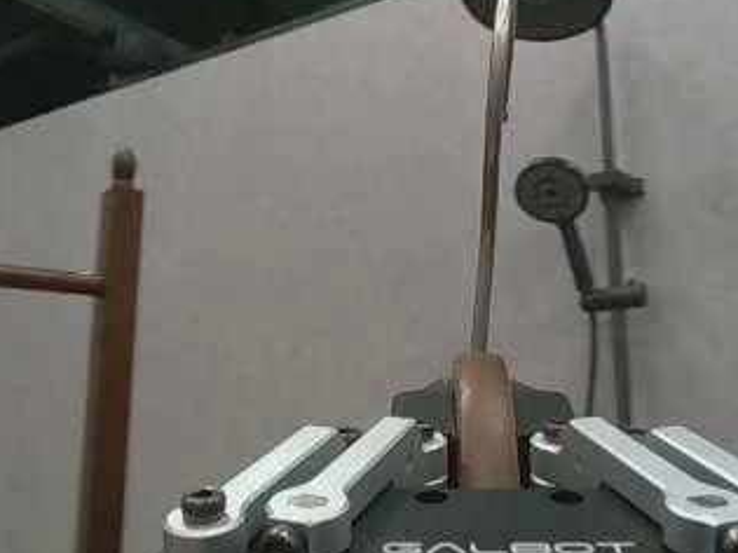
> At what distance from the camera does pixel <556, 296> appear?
approx. 1599 mm
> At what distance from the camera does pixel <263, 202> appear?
approx. 2073 mm
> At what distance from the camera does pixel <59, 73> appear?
approx. 5989 mm
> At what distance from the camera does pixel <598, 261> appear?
approx. 1554 mm
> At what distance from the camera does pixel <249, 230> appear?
approx. 2081 mm
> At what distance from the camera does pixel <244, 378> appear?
approx. 2006 mm
